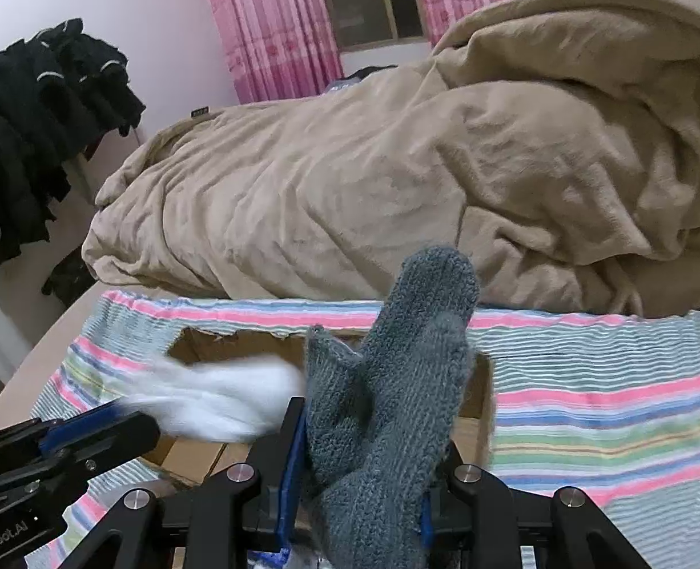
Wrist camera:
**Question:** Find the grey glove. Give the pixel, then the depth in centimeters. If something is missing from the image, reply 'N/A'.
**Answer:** <391, 408>, 9.0 cm

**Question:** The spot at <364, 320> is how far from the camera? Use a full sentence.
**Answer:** From where the picture was taken, the spot at <364, 320> is about 32.7 cm away.

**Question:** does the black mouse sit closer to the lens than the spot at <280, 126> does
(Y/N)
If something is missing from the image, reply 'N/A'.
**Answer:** N/A

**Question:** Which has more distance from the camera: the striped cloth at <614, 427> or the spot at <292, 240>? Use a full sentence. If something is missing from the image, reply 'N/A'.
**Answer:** Between the spot at <292, 240> and the striped cloth at <614, 427>, the more distant from the lens is the spot at <292, 240>.

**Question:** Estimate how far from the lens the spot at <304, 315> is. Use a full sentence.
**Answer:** Seen from the camera, the spot at <304, 315> lies at a depth of 35.2 cm.

